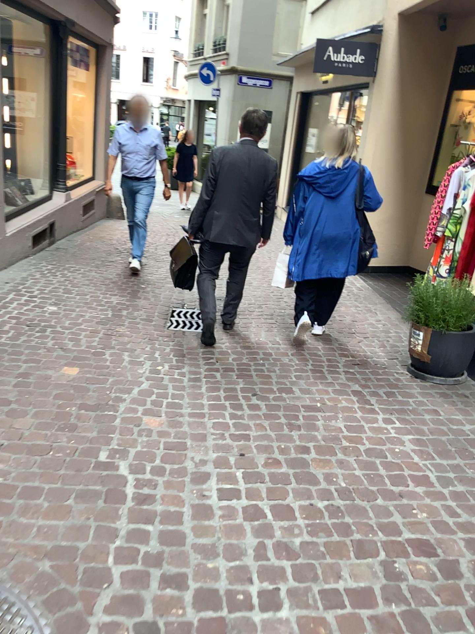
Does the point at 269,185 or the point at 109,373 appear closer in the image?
the point at 109,373

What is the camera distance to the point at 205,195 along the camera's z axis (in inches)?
144

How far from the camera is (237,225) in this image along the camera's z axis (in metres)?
3.65

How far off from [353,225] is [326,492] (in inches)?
81.7

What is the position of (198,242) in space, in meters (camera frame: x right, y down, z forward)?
(-0.28, -0.48, 3.76)

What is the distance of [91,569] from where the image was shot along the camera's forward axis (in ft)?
5.54

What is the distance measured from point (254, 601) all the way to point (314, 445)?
1032 millimetres

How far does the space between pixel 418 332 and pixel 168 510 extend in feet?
6.99

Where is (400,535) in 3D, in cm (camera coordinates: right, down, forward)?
(63, 86, 200)

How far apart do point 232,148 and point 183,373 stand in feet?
5.08

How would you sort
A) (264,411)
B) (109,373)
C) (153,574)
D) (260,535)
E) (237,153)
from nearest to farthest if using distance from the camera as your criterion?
(153,574)
(260,535)
(264,411)
(109,373)
(237,153)

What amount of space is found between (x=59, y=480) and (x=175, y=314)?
218 centimetres

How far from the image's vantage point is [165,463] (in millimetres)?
2328

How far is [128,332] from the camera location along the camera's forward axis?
12.6 feet

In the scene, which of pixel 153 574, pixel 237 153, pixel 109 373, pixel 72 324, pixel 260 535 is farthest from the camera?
pixel 72 324

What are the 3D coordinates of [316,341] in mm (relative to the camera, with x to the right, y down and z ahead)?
(614, 243, 4023)

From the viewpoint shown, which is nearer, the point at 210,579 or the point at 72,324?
the point at 210,579

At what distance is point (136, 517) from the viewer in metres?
1.96

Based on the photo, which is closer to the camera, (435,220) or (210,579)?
(210,579)

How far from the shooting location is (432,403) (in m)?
3.14

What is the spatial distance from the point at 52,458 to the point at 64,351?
1.20 meters

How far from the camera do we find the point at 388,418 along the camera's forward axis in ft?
9.55

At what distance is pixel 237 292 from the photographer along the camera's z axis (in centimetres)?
399
